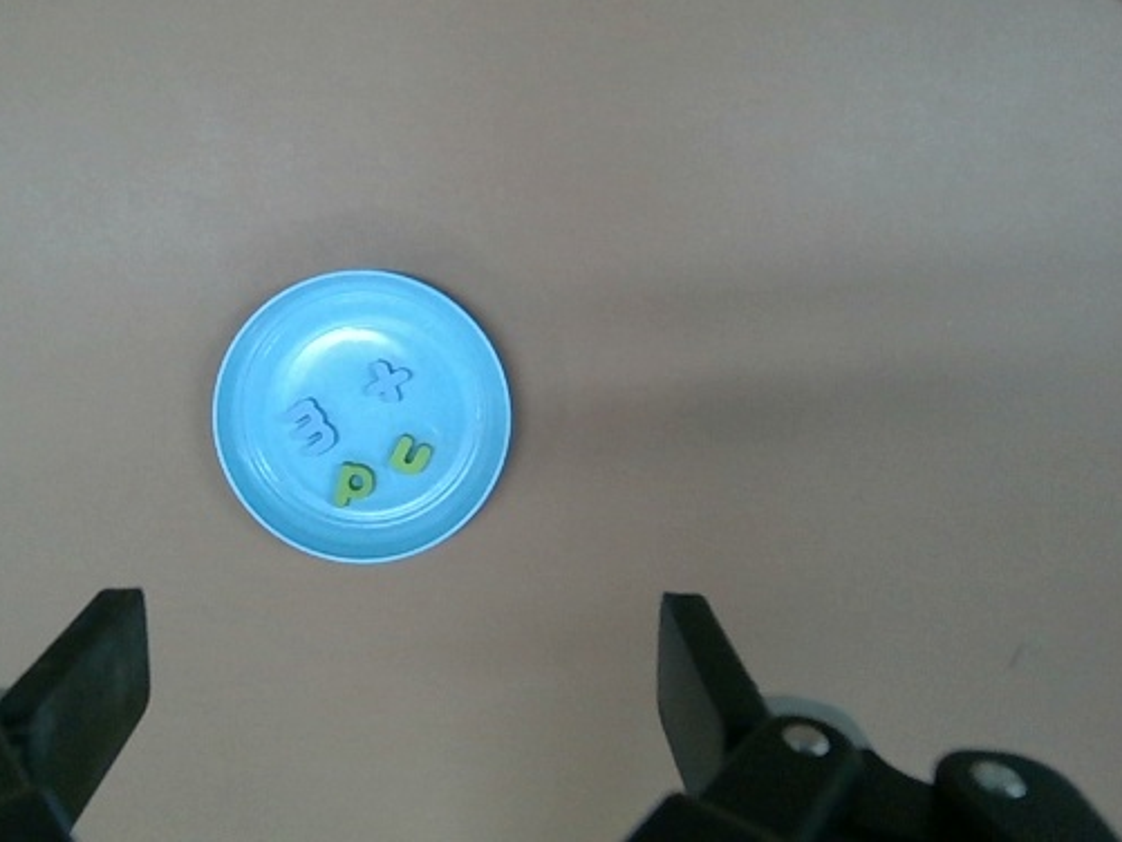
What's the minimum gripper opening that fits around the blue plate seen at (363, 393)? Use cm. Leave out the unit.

20.0

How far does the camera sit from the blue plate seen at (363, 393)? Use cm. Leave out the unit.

59.9

